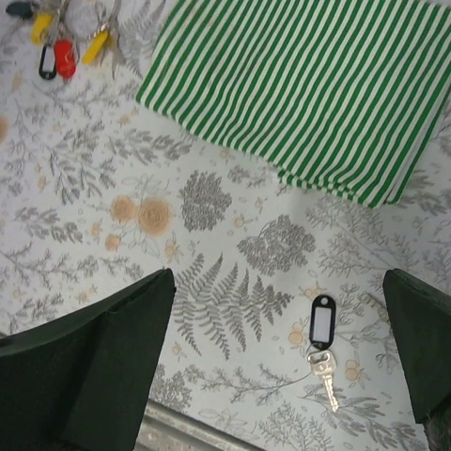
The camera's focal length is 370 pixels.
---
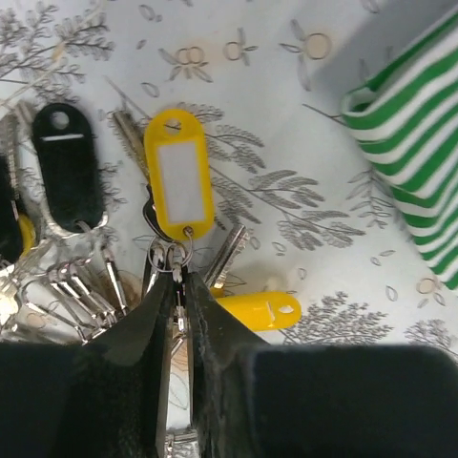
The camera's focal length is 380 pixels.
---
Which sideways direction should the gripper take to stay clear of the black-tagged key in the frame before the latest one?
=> left
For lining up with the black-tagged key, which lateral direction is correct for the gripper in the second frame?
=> left
